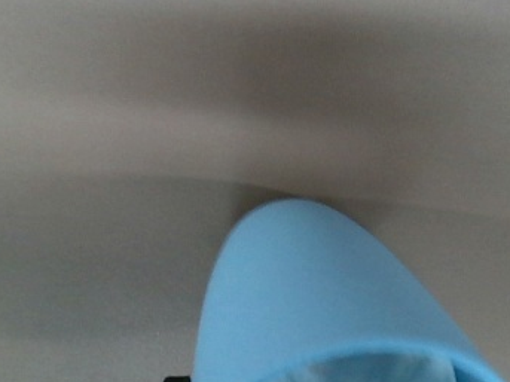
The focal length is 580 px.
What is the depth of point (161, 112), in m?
0.212
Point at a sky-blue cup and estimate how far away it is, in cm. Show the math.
Location: (308, 290)
Edge pixels: (194, 368), (489, 366)
Apparent size = sqrt((489 - 194)**2 + (368 - 366)**2) = 295 px
True size ~ 7.6 cm
Distance = focal length * true size / apparent size = 580 * 7.6 / 295 = 14.9 cm
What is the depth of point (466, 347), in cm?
15.1
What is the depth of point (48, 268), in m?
0.243
